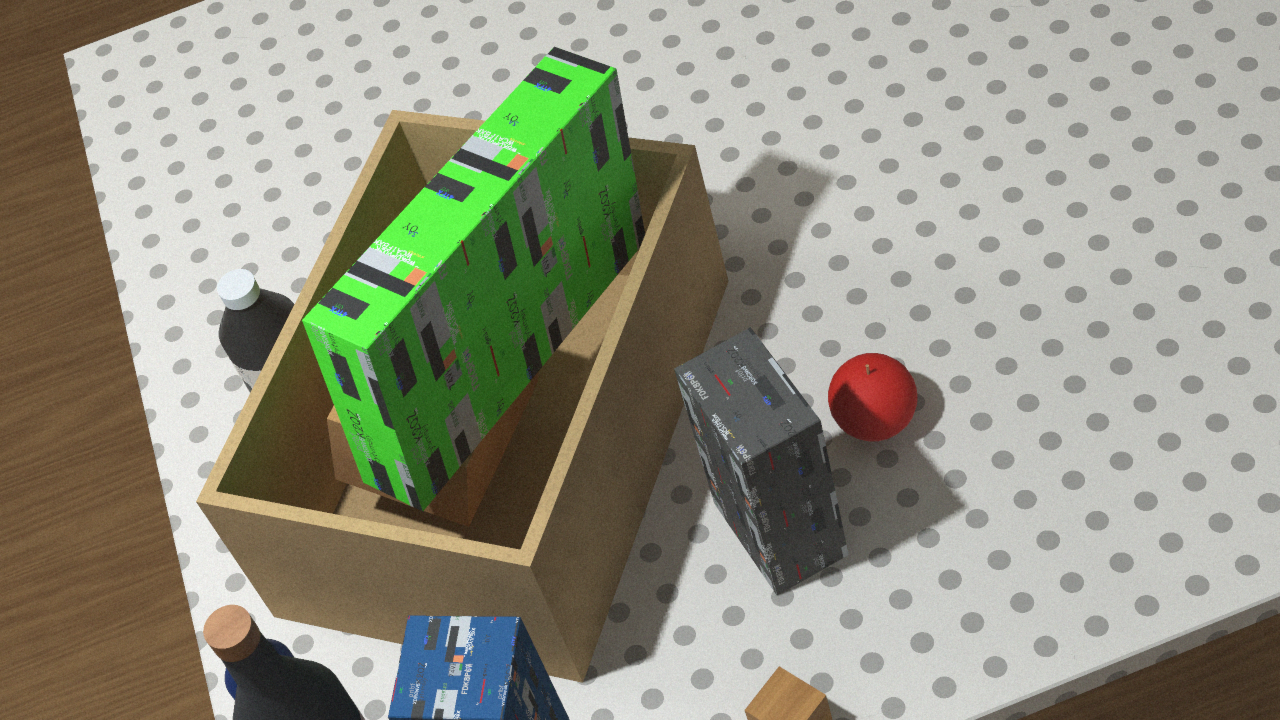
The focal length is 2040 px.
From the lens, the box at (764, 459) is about 1.4 m away.
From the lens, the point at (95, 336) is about 2.8 m away.
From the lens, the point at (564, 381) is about 1.7 m away.
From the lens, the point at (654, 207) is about 1.6 m away.
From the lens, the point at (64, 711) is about 2.5 m away.
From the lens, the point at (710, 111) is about 1.8 m away.
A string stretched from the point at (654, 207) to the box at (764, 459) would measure 0.3 m.
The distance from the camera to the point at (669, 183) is 1.5 m.
